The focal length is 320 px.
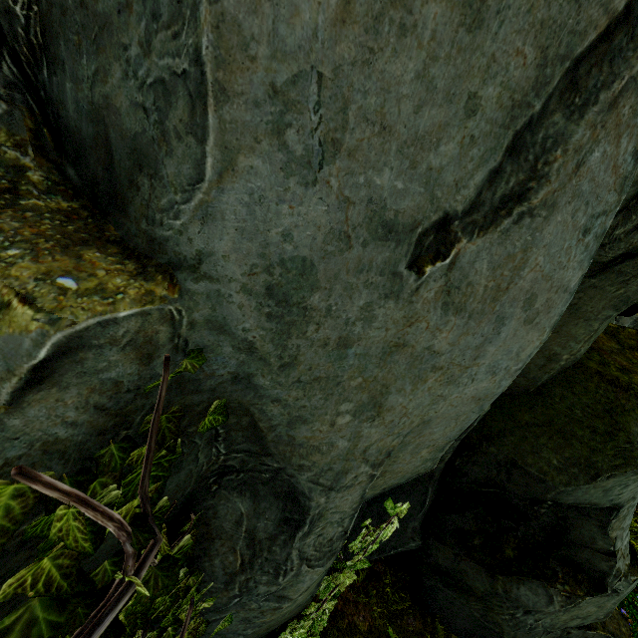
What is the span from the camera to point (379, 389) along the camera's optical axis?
5.96ft

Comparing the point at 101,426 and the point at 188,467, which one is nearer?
the point at 101,426

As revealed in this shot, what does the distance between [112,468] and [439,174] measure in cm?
166

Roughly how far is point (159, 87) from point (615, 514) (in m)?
5.57

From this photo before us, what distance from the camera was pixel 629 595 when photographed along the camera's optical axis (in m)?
5.45

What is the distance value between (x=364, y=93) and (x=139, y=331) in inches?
45.2

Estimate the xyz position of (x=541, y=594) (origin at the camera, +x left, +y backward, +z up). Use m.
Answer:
(-2.77, -3.97, -3.43)

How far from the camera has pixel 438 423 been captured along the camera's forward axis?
2.30 meters

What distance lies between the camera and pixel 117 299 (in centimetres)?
109

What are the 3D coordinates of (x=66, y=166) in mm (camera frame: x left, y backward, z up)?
(1102, -1391, 663)

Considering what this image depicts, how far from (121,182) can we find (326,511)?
2377 millimetres

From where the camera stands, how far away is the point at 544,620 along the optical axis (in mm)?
4012

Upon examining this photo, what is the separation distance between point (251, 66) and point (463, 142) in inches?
34.8

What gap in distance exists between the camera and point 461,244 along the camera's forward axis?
1.57 metres

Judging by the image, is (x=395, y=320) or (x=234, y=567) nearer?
(x=395, y=320)

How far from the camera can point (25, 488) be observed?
0.79 metres

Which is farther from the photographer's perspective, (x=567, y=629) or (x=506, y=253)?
(x=567, y=629)

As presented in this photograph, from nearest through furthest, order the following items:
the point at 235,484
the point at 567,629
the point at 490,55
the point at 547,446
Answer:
the point at 490,55
the point at 235,484
the point at 547,446
the point at 567,629

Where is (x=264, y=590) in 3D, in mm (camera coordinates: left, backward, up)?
(436, -2561, -2180)

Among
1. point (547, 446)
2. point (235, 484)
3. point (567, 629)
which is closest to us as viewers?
point (235, 484)

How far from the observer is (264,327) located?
1.39m

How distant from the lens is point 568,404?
327 centimetres

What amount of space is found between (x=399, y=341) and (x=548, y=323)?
114 centimetres
